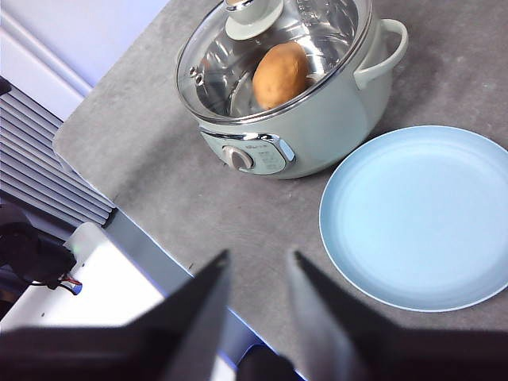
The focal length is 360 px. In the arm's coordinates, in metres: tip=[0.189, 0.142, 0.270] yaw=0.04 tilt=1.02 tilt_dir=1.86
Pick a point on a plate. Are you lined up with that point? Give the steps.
Plate: pixel (413, 210)
Spot straight below the gripper: (363, 365)
Error right in the image: about 0.076 m
Error up in the image: about 0.141 m
Image right, in the arm's axes = (cos(yaw), sin(yaw)) = (cos(0.04), sin(0.04)) = (0.999, 0.040)
Image up, in the arm's axes = (-sin(yaw), cos(yaw)) = (-0.040, 0.999)
Move = error right * image right + error up * image up = 0.076 * (0.999, 0.040) + 0.141 * (-0.040, 0.999) = (0.070, 0.144) m
New position = tip + move = (0.189, 0.142) + (0.070, 0.144) = (0.259, 0.286) m
Length of the move = sqrt(0.070^2 + 0.144^2) = 0.160 m
Lined up (within 0.02 m)? 0.160 >= 0.02, so no
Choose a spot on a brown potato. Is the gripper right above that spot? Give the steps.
Brown potato: pixel (279, 81)
Spot straight below the gripper: (363, 365)
Error right in the image: about -0.036 m
Error up in the image: about 0.291 m
Image right, in the arm's axes = (cos(yaw), sin(yaw)) = (cos(0.04), sin(0.04)) = (0.999, 0.040)
Image up, in the arm's axes = (-sin(yaw), cos(yaw)) = (-0.040, 0.999)
Move = error right * image right + error up * image up = -0.036 * (0.999, 0.040) + 0.291 * (-0.040, 0.999) = (-0.048, 0.289) m
New position = tip + move = (0.189, 0.142) + (-0.048, 0.289) = (0.141, 0.431) m
Length of the move = sqrt((-0.048)^2 + 0.289^2) = 0.293 m
Lined up (within 0.02 m)? 0.293 >= 0.02, so no
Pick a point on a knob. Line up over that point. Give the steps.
Knob: pixel (236, 159)
Spot straight below the gripper: (363, 365)
Error right in the image: about -0.095 m
Error up in the image: about 0.202 m
Image right, in the arm's axes = (cos(yaw), sin(yaw)) = (cos(0.04), sin(0.04)) = (0.999, 0.040)
Image up, in the arm's axes = (-sin(yaw), cos(yaw)) = (-0.040, 0.999)
Move = error right * image right + error up * image up = -0.095 * (0.999, 0.040) + 0.202 * (-0.040, 0.999) = (-0.103, 0.198) m
New position = tip + move = (0.189, 0.142) + (-0.103, 0.198) = (0.086, 0.340) m
Length of the move = sqrt((-0.103)^2 + 0.198^2) = 0.223 m
Lined up to begin with (within 0.02 m)? 0.223 >= 0.02, so no
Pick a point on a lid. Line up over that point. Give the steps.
Lid: pixel (217, 63)
Spot straight below the gripper: (363, 365)
Error right in the image: about -0.124 m
Error up in the image: about 0.366 m
Image right, in the arm's axes = (cos(yaw), sin(yaw)) = (cos(0.04), sin(0.04)) = (0.999, 0.040)
Image up, in the arm's axes = (-sin(yaw), cos(yaw)) = (-0.040, 0.999)
Move = error right * image right + error up * image up = -0.124 * (0.999, 0.040) + 0.366 * (-0.040, 0.999) = (-0.139, 0.361) m
New position = tip + move = (0.189, 0.142) + (-0.139, 0.361) = (0.050, 0.503) m
Length of the move = sqrt((-0.139)^2 + 0.361^2) = 0.387 m
Lined up to begin with (within 0.02 m)? 0.387 >= 0.02, so no
